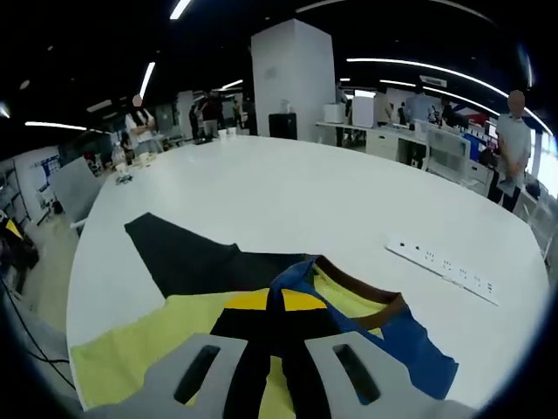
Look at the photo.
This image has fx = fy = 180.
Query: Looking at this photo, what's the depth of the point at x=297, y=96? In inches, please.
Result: 90.1 inches
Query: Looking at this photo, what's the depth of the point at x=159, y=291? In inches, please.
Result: 8.7 inches
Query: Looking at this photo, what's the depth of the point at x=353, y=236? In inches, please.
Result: 12.1 inches
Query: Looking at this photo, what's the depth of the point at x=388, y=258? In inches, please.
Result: 9.9 inches
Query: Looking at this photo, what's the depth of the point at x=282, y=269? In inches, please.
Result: 9.7 inches
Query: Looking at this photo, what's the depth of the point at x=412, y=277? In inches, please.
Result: 8.3 inches
